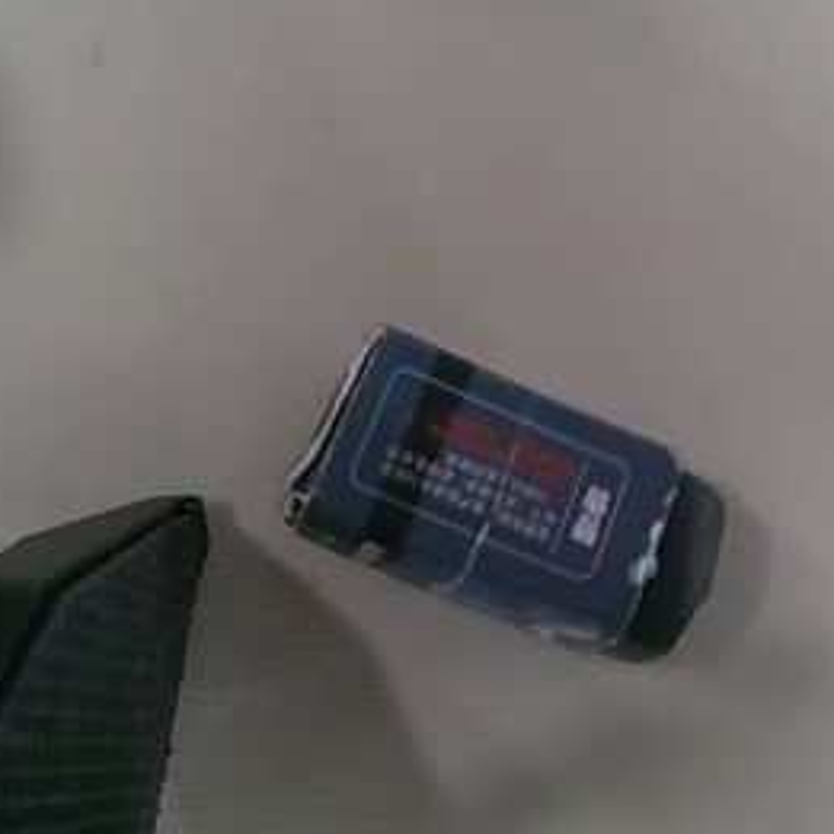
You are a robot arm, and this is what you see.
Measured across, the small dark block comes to 2 cm.
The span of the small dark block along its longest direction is 4 cm.
